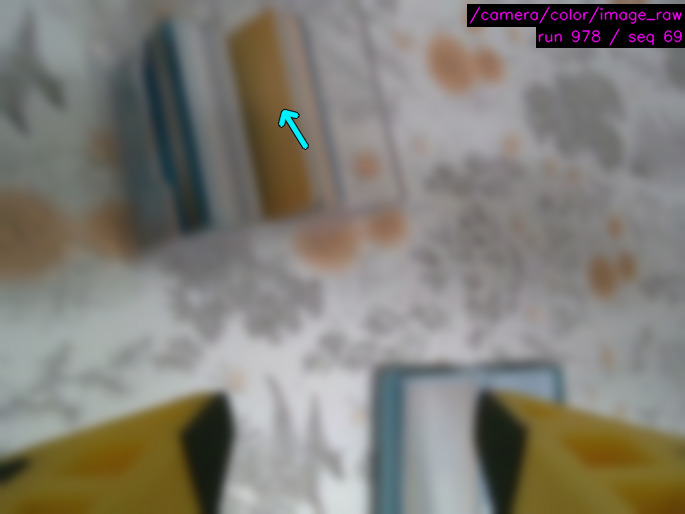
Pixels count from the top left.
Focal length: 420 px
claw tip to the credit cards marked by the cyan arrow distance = 125 mm.
